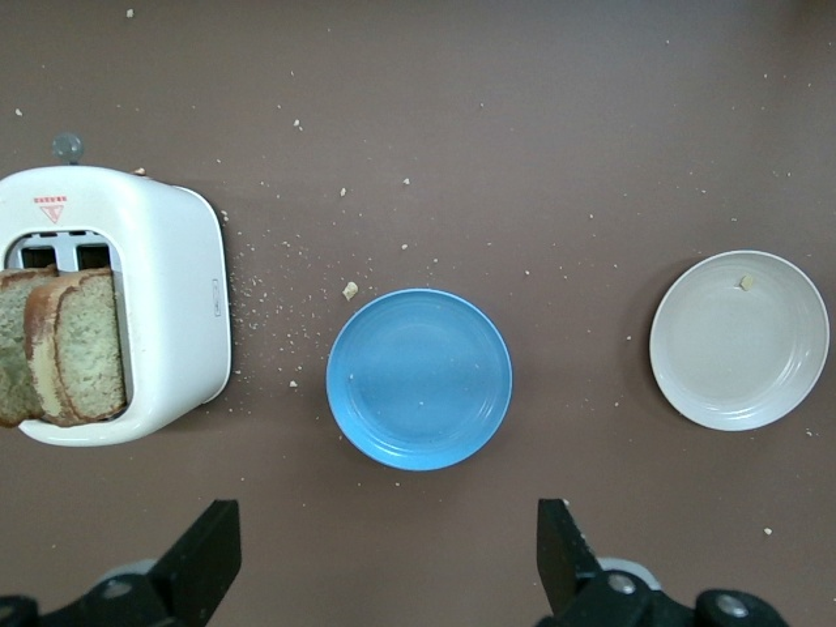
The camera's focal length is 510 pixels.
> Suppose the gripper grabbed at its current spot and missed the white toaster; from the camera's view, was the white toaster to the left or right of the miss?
left
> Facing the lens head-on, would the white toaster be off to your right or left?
right
